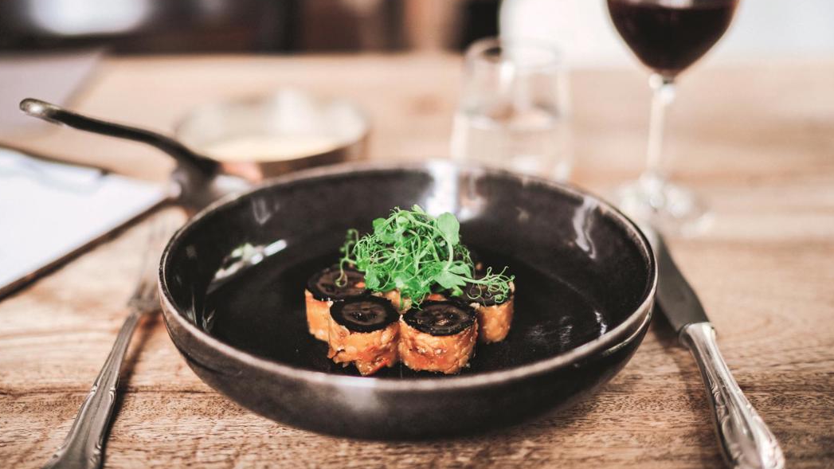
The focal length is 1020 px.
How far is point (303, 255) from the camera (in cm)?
54.4
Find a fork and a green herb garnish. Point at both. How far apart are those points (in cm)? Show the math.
Fork: pixel (105, 387), depth ≈ 45.6 cm
Green herb garnish: pixel (417, 257), depth ≈ 46.0 cm
Difference in the image plane ≈ 15.1 cm
Depth difference = 46.0 - 45.6 = 0.4 cm
Distance = √(difference in the image plane² + depth difference²) = √(15.1² + 0.4²) = 15.1 cm
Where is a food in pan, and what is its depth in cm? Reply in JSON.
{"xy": [413, 291], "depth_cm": 45.0}
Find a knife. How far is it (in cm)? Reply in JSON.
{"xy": [719, 381], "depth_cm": 44.3}
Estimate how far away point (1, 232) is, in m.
0.598
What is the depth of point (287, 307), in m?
0.497
